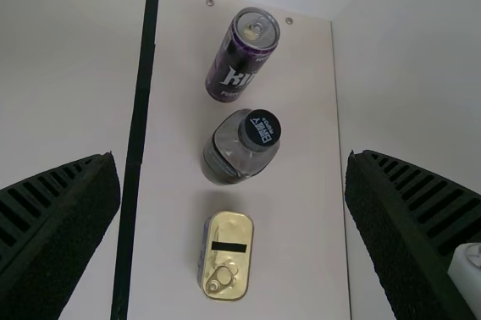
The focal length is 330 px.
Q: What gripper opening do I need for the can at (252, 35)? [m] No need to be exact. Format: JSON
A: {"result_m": 0.05}
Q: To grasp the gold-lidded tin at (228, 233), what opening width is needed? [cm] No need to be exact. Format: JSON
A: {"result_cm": 6}
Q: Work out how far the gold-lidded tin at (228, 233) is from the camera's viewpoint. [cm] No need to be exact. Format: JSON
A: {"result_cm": 40}
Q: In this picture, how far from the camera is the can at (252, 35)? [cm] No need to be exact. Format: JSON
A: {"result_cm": 37}
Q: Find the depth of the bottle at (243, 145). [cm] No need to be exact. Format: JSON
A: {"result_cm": 33}
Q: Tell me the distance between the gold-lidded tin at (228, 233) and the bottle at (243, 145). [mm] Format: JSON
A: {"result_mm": 130}
